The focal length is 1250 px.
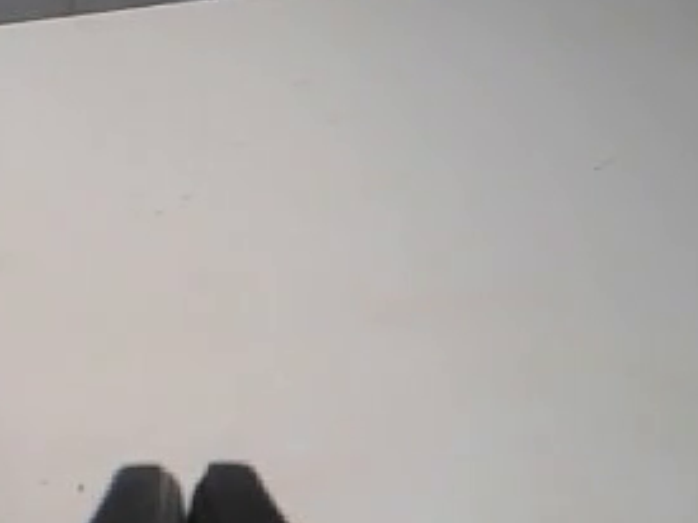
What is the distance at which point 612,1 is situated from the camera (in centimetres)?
67.3

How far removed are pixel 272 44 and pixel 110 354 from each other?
0.263 metres

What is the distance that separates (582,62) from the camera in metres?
0.613

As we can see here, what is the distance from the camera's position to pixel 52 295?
46.3 centimetres

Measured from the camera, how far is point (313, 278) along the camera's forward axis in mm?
469

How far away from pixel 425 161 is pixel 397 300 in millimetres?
103

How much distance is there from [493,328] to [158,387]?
0.116 meters

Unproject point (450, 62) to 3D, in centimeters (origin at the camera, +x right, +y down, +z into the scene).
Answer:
(4.8, -9.6, 62.0)

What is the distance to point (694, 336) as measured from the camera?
435 mm

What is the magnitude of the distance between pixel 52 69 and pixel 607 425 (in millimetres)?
362

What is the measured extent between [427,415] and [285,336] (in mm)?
63

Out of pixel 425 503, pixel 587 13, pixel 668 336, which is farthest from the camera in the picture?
pixel 587 13

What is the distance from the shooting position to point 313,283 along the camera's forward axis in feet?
1.527

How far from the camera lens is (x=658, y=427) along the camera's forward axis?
397 mm

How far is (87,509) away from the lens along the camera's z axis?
36.8 cm

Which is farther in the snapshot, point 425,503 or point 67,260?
point 67,260

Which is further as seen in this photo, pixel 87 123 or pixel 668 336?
pixel 87 123

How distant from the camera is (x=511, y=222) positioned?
496mm

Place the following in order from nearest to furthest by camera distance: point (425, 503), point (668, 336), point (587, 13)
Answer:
point (425, 503) → point (668, 336) → point (587, 13)

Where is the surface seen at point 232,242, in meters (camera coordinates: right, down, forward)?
(-0.046, -0.008, 0.490)

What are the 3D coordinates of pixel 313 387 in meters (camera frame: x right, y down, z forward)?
(-0.012, 0.042, 0.415)

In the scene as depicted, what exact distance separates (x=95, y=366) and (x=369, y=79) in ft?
0.789
